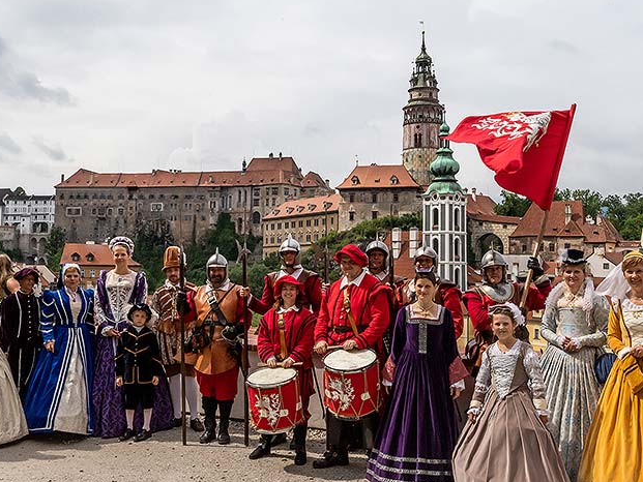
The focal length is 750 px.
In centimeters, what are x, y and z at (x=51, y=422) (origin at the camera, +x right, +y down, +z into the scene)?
(-241, 163, 670)

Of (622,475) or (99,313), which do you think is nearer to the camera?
(622,475)

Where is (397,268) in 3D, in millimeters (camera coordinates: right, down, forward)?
(5299, 1930, 52172)

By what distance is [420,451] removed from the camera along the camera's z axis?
5.03 meters

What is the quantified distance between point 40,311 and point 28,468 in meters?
1.55

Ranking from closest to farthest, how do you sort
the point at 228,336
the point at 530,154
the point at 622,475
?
the point at 622,475
the point at 530,154
the point at 228,336

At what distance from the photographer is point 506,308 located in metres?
4.94

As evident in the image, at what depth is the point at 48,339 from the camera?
6.89 metres

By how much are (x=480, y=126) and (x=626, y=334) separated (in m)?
1.91

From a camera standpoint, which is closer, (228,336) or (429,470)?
(429,470)

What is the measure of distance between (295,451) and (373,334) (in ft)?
4.30

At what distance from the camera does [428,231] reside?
2813 inches

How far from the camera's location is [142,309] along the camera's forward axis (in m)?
6.87

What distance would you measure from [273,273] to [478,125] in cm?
222

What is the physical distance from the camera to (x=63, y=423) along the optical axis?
6.70 metres

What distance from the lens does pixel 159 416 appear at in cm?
702

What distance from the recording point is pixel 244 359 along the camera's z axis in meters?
6.52

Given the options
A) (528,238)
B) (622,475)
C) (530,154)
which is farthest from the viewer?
(528,238)

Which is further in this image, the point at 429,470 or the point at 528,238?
the point at 528,238

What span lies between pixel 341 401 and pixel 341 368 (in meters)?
0.27

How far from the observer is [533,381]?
477 centimetres

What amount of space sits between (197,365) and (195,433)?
775mm

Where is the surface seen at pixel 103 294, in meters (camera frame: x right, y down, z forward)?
(-2.02, 0.50, 6.95)
